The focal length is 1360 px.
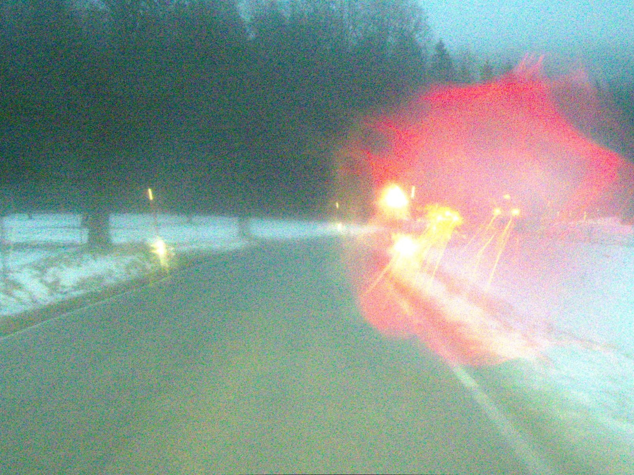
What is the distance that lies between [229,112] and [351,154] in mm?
18575

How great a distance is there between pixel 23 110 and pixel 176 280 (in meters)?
8.87

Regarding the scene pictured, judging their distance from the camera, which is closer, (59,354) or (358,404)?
(358,404)

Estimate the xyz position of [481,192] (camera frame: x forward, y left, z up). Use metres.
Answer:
(56.49, -6.84, 1.84)

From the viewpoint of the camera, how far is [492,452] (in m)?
8.64

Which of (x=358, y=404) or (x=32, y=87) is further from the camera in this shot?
(x=32, y=87)

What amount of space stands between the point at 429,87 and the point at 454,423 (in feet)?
155

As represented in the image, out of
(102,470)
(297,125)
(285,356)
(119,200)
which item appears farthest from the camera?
(297,125)

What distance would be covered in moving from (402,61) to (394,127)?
2731mm

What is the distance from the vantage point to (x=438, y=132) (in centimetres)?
5645

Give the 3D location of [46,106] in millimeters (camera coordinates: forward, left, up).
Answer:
(45097, 8955, 4312)

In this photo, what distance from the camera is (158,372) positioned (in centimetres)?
1268

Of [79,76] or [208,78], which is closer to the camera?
[208,78]

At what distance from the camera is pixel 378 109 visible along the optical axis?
5655 cm

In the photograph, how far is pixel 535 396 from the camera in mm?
11534

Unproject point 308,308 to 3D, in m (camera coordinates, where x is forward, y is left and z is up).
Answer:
(19.86, 0.12, -1.03)

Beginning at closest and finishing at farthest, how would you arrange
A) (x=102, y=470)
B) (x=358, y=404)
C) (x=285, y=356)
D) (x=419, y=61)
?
(x=102, y=470) → (x=358, y=404) → (x=285, y=356) → (x=419, y=61)

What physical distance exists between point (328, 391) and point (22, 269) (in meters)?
19.8

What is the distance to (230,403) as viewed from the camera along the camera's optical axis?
10.6 m

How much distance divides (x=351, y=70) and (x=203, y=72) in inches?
534

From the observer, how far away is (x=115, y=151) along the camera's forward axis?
45231 mm

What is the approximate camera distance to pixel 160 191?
123 feet

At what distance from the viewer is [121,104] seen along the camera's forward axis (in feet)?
150
